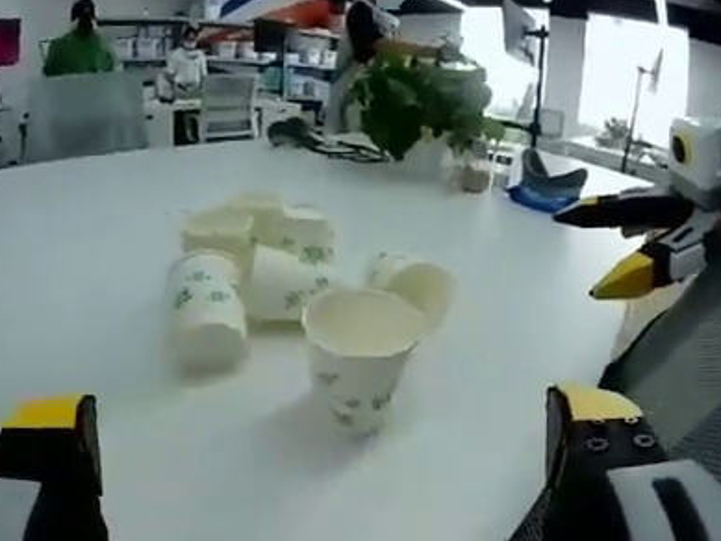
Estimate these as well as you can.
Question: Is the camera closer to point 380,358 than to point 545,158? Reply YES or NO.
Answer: YES.

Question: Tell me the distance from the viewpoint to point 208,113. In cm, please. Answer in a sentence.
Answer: The depth is 266.2 cm.

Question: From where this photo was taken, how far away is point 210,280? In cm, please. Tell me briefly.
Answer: 29.2 cm from the camera.

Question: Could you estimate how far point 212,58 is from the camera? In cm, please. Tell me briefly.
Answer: Approximately 441.4 cm.

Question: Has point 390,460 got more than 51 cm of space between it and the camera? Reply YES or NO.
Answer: NO.

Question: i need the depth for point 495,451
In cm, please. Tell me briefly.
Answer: Somewhere near 24.6 cm.

